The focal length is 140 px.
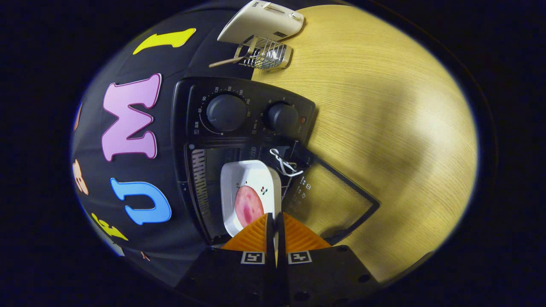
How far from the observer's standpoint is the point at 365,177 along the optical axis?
0.148 meters

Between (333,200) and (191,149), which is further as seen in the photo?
(333,200)

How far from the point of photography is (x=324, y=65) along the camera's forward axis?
170 millimetres

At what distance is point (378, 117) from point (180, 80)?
222 millimetres

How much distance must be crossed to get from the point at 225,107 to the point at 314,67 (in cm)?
18.3

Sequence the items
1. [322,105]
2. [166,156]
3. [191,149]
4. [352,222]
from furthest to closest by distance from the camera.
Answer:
[166,156], [322,105], [352,222], [191,149]

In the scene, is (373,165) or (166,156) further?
(166,156)

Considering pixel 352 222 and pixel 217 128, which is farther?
pixel 352 222

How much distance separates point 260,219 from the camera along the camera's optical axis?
124 millimetres

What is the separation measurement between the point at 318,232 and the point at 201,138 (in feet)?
0.761

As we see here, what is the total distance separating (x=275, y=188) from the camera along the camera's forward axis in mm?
139

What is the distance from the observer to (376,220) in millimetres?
130

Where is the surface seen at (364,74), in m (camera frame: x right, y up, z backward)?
(0.125, 0.133, -0.131)

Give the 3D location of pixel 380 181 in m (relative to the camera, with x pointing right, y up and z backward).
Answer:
(0.131, -0.038, -0.134)

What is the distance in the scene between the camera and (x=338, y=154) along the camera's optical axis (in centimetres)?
17.4

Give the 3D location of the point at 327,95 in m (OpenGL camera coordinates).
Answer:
(0.075, 0.102, -0.177)

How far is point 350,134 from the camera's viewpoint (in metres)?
0.161

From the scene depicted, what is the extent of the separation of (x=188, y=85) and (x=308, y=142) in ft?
0.588

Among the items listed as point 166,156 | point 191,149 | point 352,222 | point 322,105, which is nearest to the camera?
point 191,149

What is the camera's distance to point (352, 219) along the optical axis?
0.495 feet

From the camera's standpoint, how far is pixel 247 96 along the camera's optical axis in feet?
0.402

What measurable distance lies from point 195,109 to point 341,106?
0.178 metres

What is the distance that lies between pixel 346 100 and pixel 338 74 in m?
0.056
